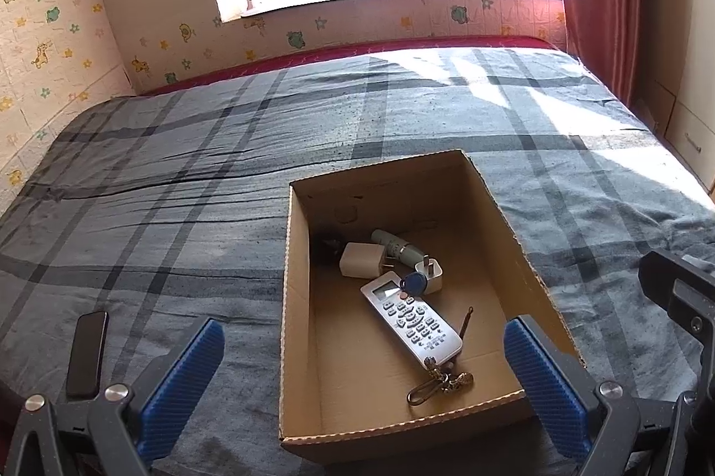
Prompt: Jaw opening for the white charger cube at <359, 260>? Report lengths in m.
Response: About 0.054 m.

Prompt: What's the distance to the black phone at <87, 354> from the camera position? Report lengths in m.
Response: The depth is 0.358 m.

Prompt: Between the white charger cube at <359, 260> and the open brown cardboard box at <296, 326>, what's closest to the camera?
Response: The open brown cardboard box, I think.

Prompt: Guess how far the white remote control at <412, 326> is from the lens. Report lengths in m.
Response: I'd say 0.336 m.

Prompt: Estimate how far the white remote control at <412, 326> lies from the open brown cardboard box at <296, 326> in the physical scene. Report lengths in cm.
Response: My estimate is 12.3 cm.

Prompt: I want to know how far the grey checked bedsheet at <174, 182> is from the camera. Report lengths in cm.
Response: The depth is 66.8 cm.

